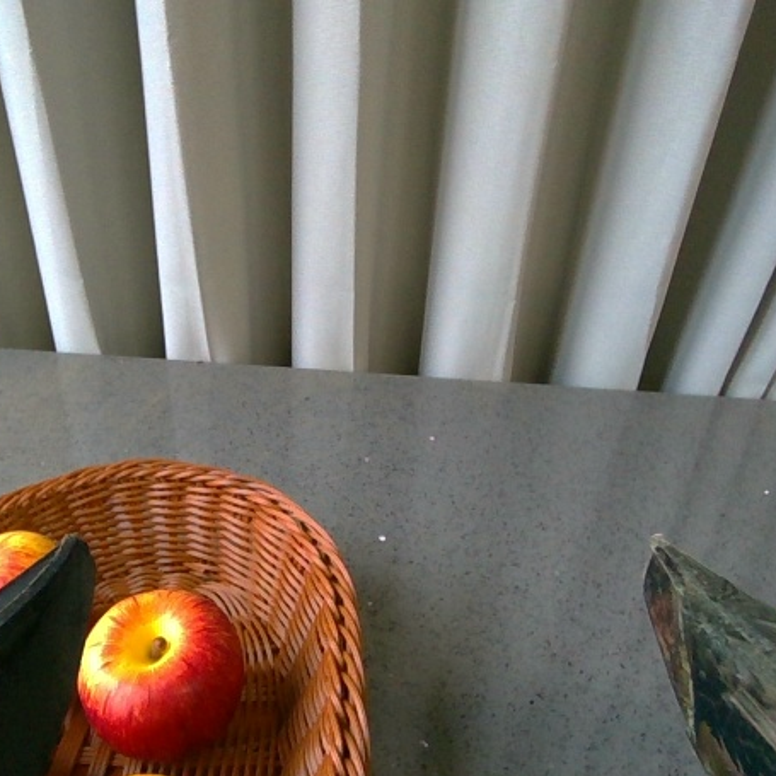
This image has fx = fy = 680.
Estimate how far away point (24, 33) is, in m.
0.53
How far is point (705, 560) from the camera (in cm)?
45.2
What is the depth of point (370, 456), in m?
0.55
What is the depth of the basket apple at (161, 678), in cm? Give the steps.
Physical size ≈ 6.9 cm
Edges: (161, 590), (161, 761)
Apparent size = 761 − 590 = 171 px
Depth = focal length × physical size / apparent size = 680 × 6.9 / 171 = 27.4 cm
